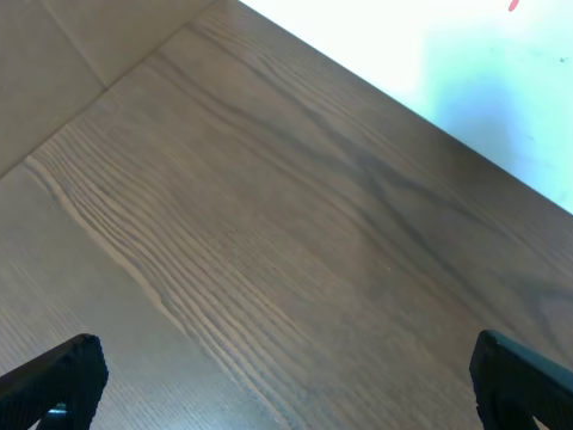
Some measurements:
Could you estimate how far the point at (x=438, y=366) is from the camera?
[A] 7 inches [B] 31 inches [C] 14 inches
[C]

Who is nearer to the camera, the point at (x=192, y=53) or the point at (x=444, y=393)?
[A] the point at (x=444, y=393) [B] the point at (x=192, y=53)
[A]

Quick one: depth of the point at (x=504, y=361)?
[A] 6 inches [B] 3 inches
[B]

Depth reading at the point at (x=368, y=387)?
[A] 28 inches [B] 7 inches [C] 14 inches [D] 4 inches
[C]

